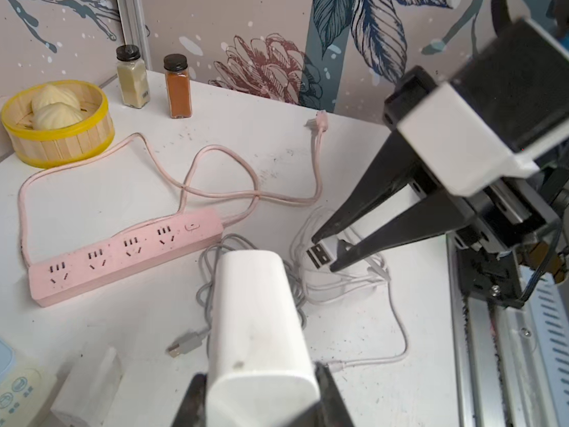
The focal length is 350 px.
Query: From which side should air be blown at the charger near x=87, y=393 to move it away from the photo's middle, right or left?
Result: Right.
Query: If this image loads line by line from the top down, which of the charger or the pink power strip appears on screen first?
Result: The pink power strip.
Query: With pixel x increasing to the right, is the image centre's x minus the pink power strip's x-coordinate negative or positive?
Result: Positive.
